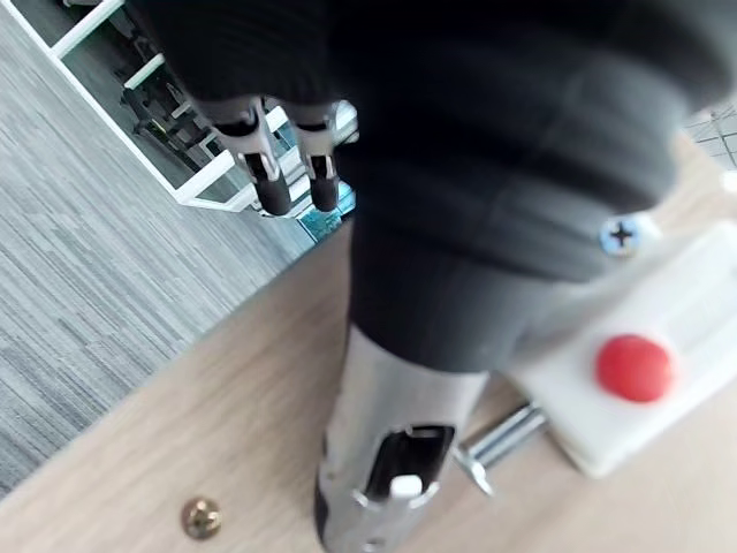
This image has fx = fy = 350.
### Depth estimate for the red button seen at 628,373, please.
About 9.8 centimeters.

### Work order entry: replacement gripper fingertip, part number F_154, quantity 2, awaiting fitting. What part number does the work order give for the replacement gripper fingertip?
The part number is F_154.

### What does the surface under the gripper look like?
It looks like a light brown, wood-grained tabletop.

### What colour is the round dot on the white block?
The round dot is red.

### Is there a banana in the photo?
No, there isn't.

